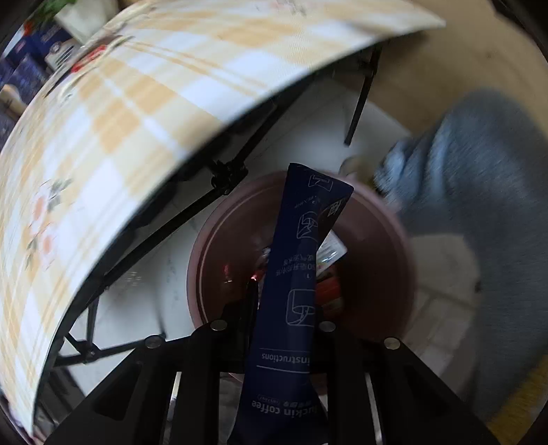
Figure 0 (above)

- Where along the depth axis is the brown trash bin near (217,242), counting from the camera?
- 241 mm.
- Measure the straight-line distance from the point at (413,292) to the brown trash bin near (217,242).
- 236 mm.
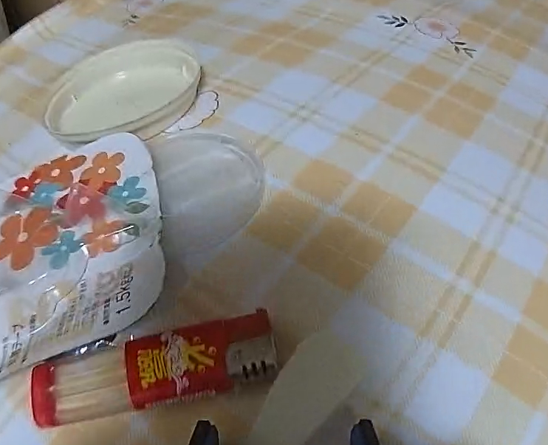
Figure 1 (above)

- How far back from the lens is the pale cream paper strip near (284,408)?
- 128 mm.
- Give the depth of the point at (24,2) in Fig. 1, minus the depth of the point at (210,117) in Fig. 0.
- 273 mm.
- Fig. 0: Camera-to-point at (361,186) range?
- 230 mm.
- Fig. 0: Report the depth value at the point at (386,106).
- 645 mm.
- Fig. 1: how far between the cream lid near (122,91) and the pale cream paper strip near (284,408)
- 201 mm.
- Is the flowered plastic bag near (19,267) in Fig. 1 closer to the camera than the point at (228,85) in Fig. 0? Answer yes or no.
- No.
